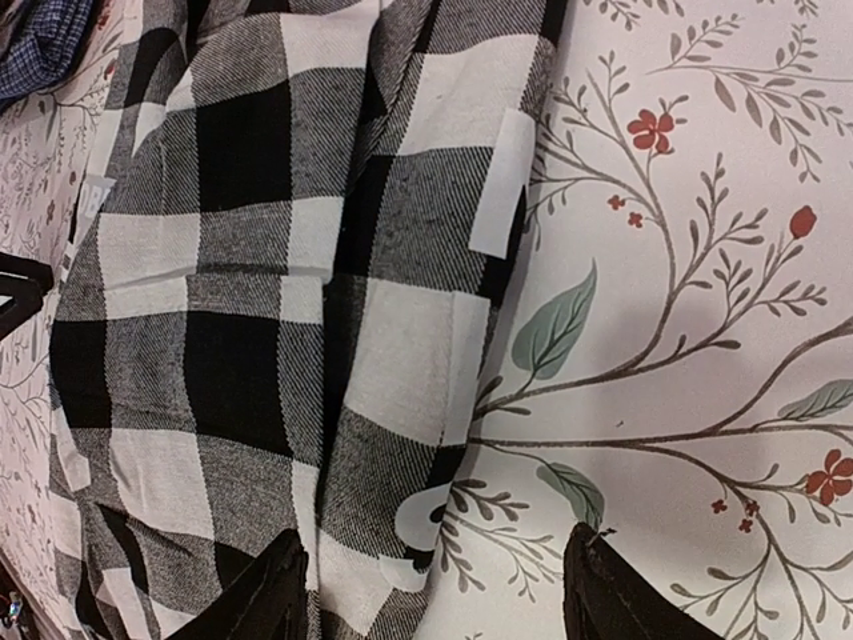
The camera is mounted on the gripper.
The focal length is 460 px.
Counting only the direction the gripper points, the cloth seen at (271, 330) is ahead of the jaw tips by 4 cm.
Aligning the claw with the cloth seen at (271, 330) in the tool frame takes 4 cm left and 3 cm up.
